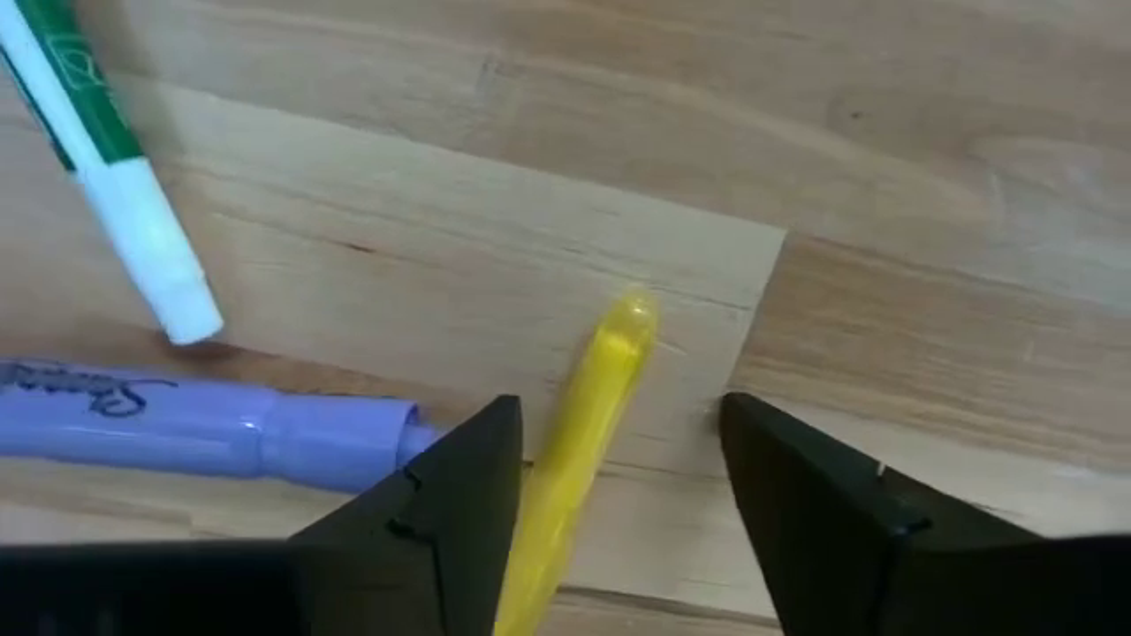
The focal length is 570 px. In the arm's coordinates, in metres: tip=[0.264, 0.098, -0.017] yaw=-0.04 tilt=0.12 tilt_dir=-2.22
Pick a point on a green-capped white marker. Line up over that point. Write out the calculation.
Green-capped white marker: at (45, 50)
Where the gripper would land: (630, 415)
Gap right in the image ≈ -0.079 m
Gap up in the image ≈ 0.064 m
Image right, in the arm's axes = (cos(yaw), sin(yaw)) = (cos(-0.04), sin(-0.04)) = (0.999, -0.040)
Image up, in the arm's axes = (-sin(yaw), cos(yaw)) = (0.040, 0.999)
Move = gap right × image right + gap up × image up = -0.079 × (0.999, -0.040) + 0.064 × (0.040, 0.999) = (-0.076, 0.067) m
Goal = tip + move = (0.264, 0.098) + (-0.076, 0.067) = (0.188, 0.165) m
Length of the move = √((-0.076)² + 0.067²) = 0.101 m
Lined up already (within 0.02 m)? 0.101 ≥ 0.02, so no
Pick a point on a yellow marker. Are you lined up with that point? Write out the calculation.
Yellow marker: at (559, 479)
Where the gripper would land: (630, 415)
Gap right in the image ≈ -0.014 m
Gap up in the image ≈ -0.008 m
Image right, in the arm's axes = (cos(yaw), sin(yaw)) = (cos(-0.04), sin(-0.04)) = (0.999, -0.040)
Image up, in the arm's axes = (-sin(yaw), cos(yaw)) = (0.040, 0.999)
Move = gap right × image right + gap up × image up = -0.014 × (0.999, -0.040) + (-0.008) × (0.040, 0.999) = (-0.014, -0.007) m
Goal = tip + move = (0.264, 0.098) + (-0.014, -0.007) = (0.250, 0.091) m
Length of the move = √((-0.014)² + (-0.007)²) = 0.016 m
Lined up (within 0.02 m)? 0.016 < 0.02, so yes
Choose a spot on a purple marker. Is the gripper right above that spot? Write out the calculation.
Purple marker: at (124, 417)
Where the gripper would land: (630, 415)
Gap right in the image ≈ -0.081 m
Gap up in the image ≈ 0.012 m
Image right, in the arm's axes = (cos(yaw), sin(yaw)) = (cos(-0.04), sin(-0.04)) = (0.999, -0.040)
Image up, in the arm's axes = (-sin(yaw), cos(yaw)) = (0.040, 0.999)
Move = gap right × image right + gap up × image up = -0.081 × (0.999, -0.040) + 0.012 × (0.040, 0.999) = (-0.080, 0.015) m
Goal = tip + move = (0.264, 0.098) + (-0.080, 0.015) = (0.184, 0.113) m
Length of the move = √((-0.080)² + 0.015²) = 0.081 m
Lined up (within 0.02 m)? 0.081 ≥ 0.02, so no
